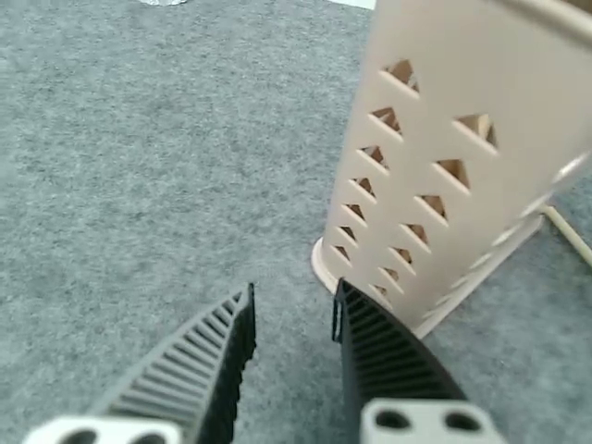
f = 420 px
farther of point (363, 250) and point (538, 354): point (538, 354)
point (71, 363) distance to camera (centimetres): 16
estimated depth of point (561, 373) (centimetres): 19
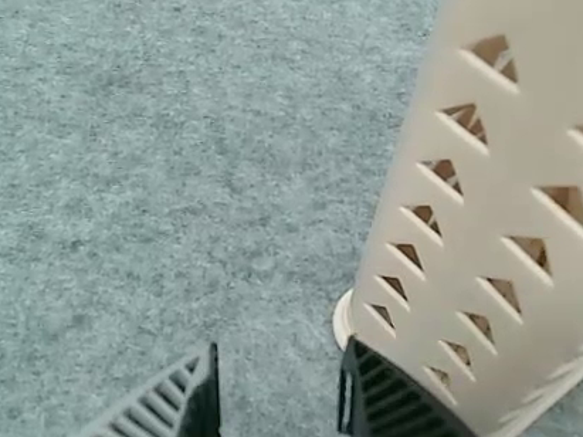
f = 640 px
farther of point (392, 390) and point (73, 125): point (73, 125)
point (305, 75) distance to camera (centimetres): 27
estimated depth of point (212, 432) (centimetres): 12
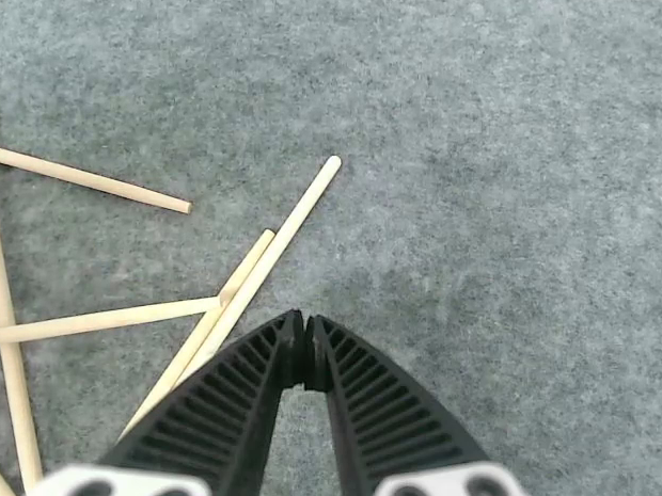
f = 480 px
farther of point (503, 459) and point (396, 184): point (396, 184)
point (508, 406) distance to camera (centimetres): 17
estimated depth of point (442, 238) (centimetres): 19
